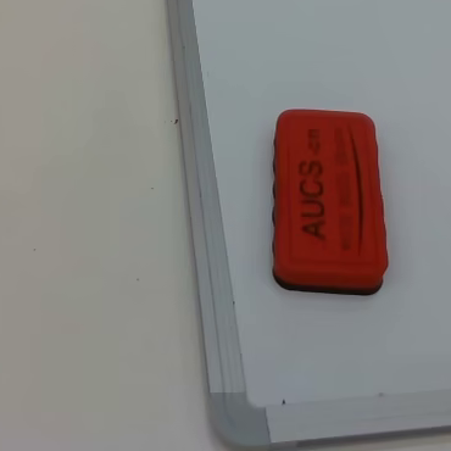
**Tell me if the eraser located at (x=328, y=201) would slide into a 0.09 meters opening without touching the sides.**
Yep

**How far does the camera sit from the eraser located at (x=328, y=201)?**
Estimated at 32 centimeters.

